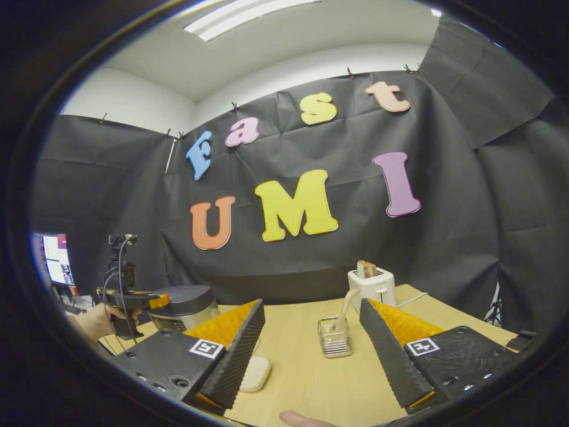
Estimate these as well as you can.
Given the spot at [186, 179] and the spot at [348, 244], return the one closer to the camera.

the spot at [348, 244]

Which has the larger distance to the camera, the spot at [295, 298] or the spot at [178, 220]?

the spot at [178, 220]

Distance of the spot at [178, 220] relative to the spot at [295, 298]?

88.5 cm

What's the 3D distance the spot at [438, 298] to the spot at [348, 244]?

51.2 cm

what depth is the spot at [438, 298] at

57.1 cm

Range to the spot at [428, 296]?

51.5 cm

